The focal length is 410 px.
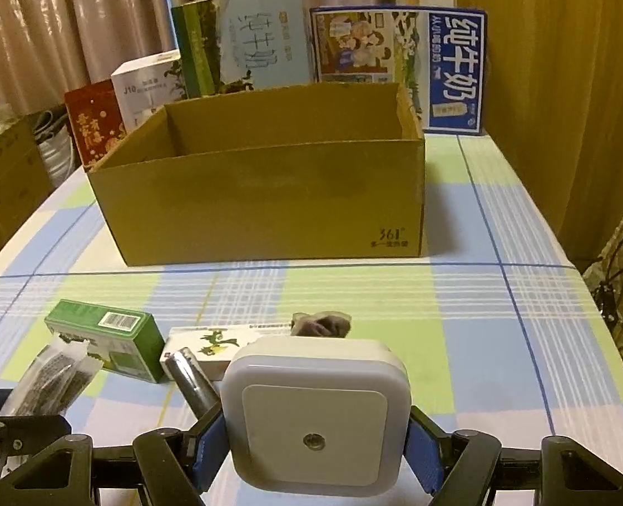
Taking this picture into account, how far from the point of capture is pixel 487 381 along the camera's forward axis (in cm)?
29.4

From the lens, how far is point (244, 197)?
0.396 metres

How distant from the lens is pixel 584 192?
825 mm

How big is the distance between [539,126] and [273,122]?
55.8 centimetres

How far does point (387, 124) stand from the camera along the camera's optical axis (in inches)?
21.51

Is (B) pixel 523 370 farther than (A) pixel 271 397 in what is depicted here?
Yes

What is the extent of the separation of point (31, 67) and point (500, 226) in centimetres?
204.3

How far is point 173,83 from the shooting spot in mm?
638

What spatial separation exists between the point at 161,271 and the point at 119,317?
14.7 centimetres

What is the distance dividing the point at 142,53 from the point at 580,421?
175.2 centimetres

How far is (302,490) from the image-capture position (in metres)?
0.121

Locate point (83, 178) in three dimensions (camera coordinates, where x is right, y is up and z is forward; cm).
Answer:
(-44.3, 16.0, 72.2)

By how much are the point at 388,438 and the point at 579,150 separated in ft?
3.000

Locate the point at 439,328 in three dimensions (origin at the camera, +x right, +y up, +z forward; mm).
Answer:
(111, -64, 346)

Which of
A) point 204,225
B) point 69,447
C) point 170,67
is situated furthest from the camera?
point 170,67

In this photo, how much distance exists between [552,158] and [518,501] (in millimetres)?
800

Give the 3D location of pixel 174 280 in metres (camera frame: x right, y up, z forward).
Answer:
(-0.149, -0.028, 0.440)

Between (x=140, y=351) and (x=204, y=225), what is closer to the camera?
(x=140, y=351)

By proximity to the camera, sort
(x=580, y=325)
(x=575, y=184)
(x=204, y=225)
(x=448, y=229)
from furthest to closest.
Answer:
1. (x=575, y=184)
2. (x=448, y=229)
3. (x=204, y=225)
4. (x=580, y=325)

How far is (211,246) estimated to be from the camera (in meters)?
0.439

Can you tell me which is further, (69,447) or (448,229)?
(448,229)

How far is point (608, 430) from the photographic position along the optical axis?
23.7cm

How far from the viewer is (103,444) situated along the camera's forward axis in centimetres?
27.7
